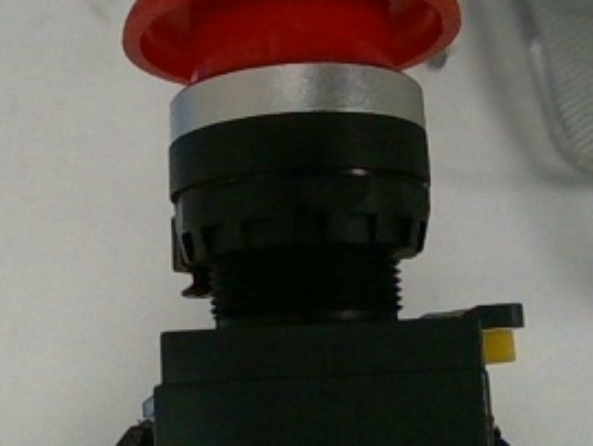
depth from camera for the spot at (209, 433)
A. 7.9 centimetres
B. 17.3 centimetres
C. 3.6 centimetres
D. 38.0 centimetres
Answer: A. 7.9 centimetres
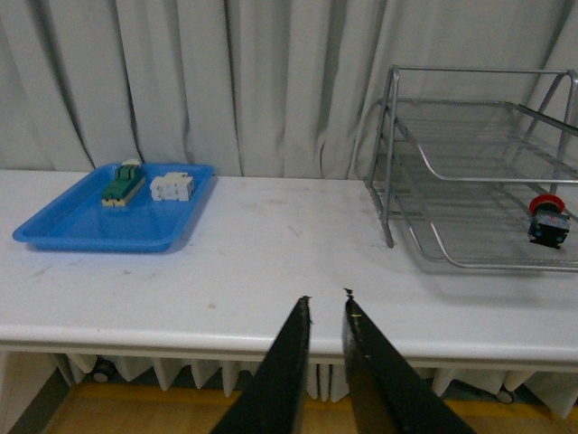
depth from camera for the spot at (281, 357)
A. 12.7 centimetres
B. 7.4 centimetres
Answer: B. 7.4 centimetres
